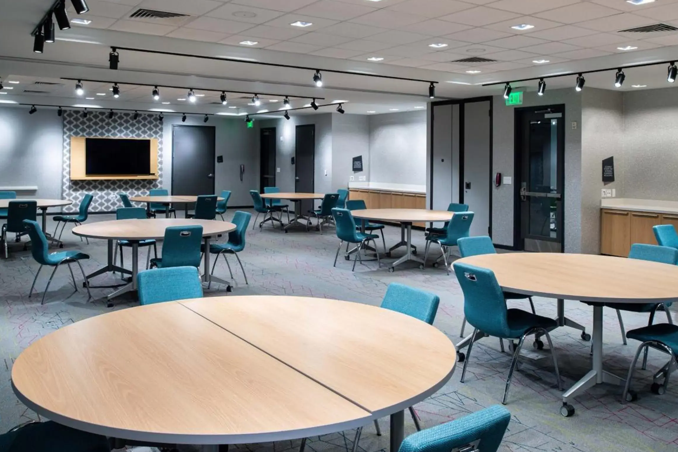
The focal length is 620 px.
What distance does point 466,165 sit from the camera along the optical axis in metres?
12.1

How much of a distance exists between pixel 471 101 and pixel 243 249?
5.59 meters

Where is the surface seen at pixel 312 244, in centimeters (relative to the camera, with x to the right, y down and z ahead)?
(-51, 36, 1177)

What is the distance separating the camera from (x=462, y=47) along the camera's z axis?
7.51m

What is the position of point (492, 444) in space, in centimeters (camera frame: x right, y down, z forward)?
(43, 62, 172)

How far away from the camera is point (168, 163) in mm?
18872

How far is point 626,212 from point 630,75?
2.23 meters

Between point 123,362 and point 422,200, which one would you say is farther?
point 422,200

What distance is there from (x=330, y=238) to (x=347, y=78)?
4.06 m

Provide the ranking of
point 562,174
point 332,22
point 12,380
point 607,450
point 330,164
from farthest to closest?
point 330,164 > point 562,174 > point 332,22 > point 607,450 > point 12,380

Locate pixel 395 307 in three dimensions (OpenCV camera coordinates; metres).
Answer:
(0.31, 0.45, 3.38)

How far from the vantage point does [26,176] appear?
654 inches

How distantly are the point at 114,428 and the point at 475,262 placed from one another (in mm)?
3519

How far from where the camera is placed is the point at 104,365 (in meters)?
2.36

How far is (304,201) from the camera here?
711 inches

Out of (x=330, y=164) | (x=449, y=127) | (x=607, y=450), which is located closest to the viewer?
(x=607, y=450)

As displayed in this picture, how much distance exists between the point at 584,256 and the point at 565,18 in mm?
2340

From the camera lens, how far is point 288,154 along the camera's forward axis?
18588 millimetres

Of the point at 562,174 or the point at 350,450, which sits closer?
the point at 350,450

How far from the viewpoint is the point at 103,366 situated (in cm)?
235

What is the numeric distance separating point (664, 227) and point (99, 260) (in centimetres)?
776

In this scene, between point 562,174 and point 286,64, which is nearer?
point 286,64

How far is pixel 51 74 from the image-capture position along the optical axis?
9.88m
